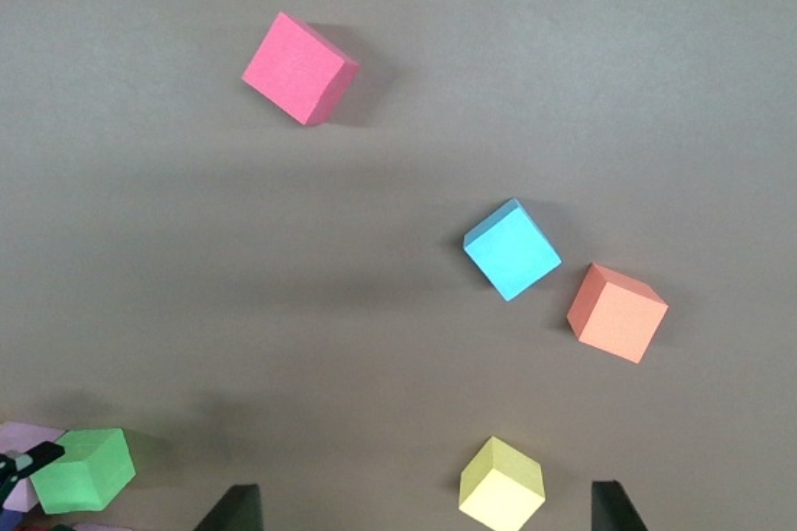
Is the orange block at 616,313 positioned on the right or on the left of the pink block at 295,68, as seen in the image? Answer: Right.
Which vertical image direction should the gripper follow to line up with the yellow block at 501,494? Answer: Down.
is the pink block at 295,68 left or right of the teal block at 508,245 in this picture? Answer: Left.
